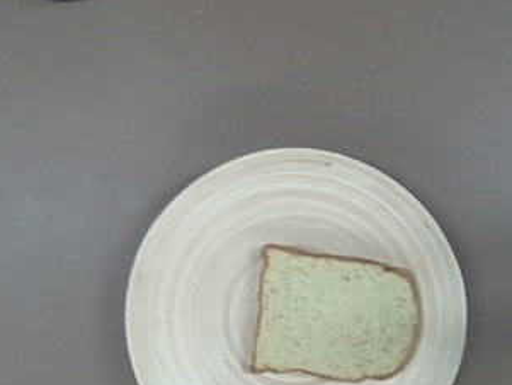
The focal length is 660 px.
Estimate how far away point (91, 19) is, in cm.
60.3
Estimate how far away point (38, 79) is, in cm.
60.6
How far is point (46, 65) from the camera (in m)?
0.61
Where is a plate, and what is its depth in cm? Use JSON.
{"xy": [196, 322], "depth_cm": 61.2}
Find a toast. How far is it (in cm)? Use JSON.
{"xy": [332, 316], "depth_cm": 59.5}
